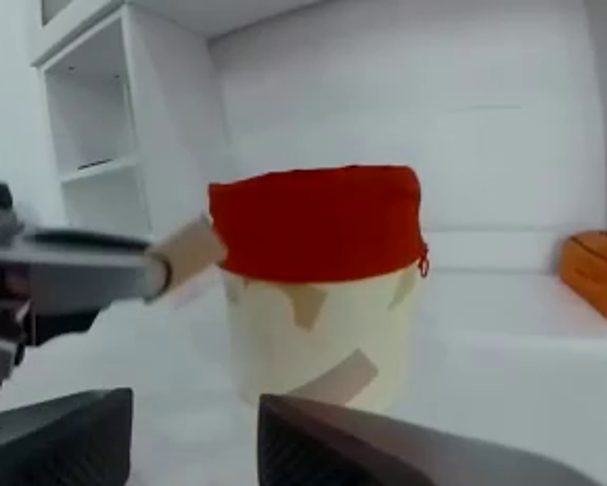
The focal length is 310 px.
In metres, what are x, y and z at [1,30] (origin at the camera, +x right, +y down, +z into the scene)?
(-1.247, -0.966, 0.791)

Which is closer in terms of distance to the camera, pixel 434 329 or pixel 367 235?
pixel 367 235

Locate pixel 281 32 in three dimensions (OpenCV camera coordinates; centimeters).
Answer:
(-2.1, -38.3, 51.9)

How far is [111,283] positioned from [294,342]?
136 millimetres

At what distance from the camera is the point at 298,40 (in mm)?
516

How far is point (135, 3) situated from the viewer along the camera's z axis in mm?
355

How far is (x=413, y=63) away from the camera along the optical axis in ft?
1.58

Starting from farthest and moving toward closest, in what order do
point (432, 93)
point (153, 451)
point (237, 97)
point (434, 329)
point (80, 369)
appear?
point (237, 97), point (432, 93), point (434, 329), point (80, 369), point (153, 451)

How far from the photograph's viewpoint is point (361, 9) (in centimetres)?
47.4

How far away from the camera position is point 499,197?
500 millimetres

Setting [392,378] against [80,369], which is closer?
[392,378]

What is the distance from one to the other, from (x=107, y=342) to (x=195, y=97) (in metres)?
0.44

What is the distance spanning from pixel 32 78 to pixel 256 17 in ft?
3.10

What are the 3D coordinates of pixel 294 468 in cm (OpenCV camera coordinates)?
(0.1, 6.1, 7.7)

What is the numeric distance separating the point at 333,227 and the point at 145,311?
0.39 m

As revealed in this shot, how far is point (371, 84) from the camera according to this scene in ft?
1.67

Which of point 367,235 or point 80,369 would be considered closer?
point 367,235

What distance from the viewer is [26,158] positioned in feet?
2.94

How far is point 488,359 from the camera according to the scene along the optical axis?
1.084 ft

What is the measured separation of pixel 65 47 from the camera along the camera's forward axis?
0.40 metres

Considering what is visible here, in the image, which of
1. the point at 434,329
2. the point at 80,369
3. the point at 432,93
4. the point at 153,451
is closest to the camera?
the point at 153,451

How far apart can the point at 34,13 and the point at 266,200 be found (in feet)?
2.20

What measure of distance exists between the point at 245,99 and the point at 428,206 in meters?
0.38
